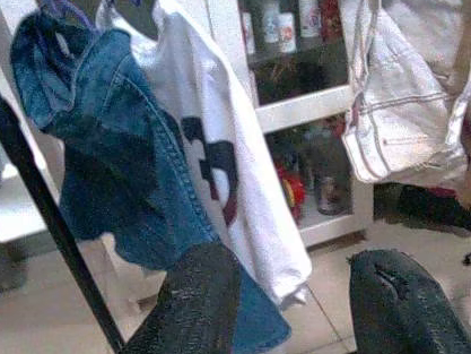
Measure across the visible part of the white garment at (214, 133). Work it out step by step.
Actual size: about 30.0 cm
Edges: (158, 35), (304, 289)
Size in pixels = sqrt((304 - 158)^2 + (289 - 35)^2) = 293 px
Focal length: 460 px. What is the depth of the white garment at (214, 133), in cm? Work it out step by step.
Distance = focal length * actual size / size in pixels = 460 * 30.0 / 293 = 47.1 cm
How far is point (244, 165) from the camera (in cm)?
45.0
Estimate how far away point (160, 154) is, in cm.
42.6
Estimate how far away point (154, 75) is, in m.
0.464
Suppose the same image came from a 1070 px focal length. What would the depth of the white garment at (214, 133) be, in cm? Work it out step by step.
Distance = focal length * actual size / size in pixels = 1070 * 30.0 / 293 = 109.6 cm
